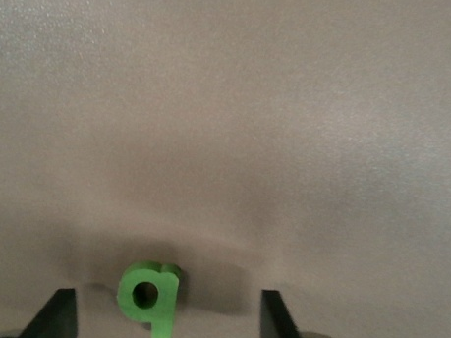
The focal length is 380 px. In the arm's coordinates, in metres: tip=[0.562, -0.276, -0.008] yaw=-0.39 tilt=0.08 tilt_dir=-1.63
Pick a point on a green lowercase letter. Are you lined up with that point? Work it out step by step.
Green lowercase letter: pixel (149, 297)
Going straight down, the gripper lands at: (167, 317)
Gap right in the image ≈ -0.007 m
Gap up in the image ≈ 0.010 m
Image right, in the arm's axes = (cos(yaw), sin(yaw)) = (cos(-0.39), sin(-0.39)) = (0.925, -0.380)
Image up, in the arm's axes = (-sin(yaw), cos(yaw)) = (0.380, 0.925)
Move = gap right · image right + gap up · image up = -0.007 · (0.925, -0.380) + 0.010 · (0.380, 0.925) = (-0.003, 0.012) m
Goal = tip + move = (0.562, -0.276) + (-0.003, 0.012) = (0.559, -0.264) m
Distance to move = √((-0.003)² + 0.012²) = 0.012 m
Lined up (within 0.02 m)? 0.012 < 0.02, so yes
